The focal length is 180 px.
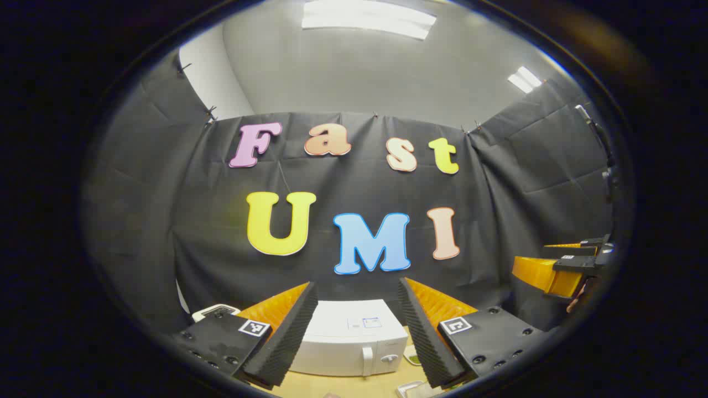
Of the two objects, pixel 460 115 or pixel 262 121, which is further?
pixel 460 115

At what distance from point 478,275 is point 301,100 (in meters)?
2.781

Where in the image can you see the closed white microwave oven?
(354, 342)

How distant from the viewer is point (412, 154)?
0.981 meters

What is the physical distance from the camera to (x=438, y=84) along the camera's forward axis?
5.006ft

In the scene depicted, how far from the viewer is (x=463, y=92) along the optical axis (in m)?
1.532

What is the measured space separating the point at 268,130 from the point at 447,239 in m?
1.243

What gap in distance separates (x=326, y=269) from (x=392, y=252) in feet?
1.037

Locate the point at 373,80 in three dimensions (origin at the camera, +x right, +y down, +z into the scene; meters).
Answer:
(0.233, -1.699, 1.653)

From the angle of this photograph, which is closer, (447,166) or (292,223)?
(292,223)

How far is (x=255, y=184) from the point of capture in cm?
79.3

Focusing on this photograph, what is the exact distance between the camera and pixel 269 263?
68.3 cm

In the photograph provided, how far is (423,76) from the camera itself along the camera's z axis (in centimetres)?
145.9

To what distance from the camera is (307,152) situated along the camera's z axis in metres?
0.883

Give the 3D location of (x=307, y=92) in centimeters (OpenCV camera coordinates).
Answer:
(-61.6, -166.7, 184.1)

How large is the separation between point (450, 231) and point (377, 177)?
517 millimetres

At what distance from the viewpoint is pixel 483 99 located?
152.0cm

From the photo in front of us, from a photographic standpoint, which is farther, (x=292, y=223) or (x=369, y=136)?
(x=369, y=136)
